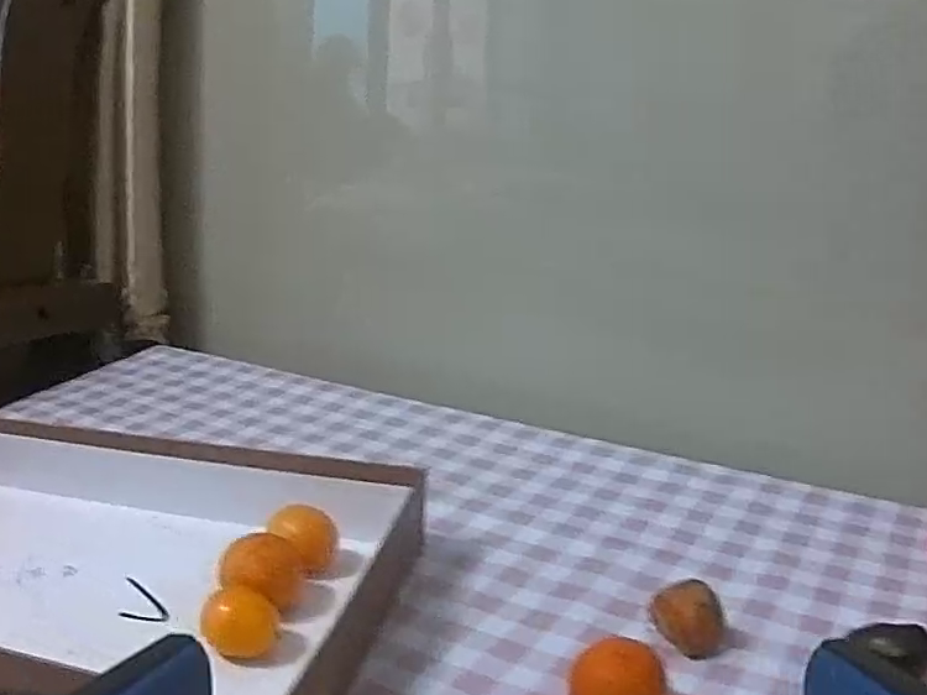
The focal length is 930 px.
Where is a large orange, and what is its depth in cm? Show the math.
Pixel: (261, 562)
Opposite edges: (226, 549), (300, 583)
Span in the image = sqrt((300 - 226)**2 + (583 - 549)**2) = 81 px
Actual span ~ 3.7 cm
Distance from the camera = focal length * actual span / span in the image = 930 * 3.7 / 81 = 42.5 cm
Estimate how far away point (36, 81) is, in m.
0.707
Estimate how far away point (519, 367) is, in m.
0.701
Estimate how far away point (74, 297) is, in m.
0.757
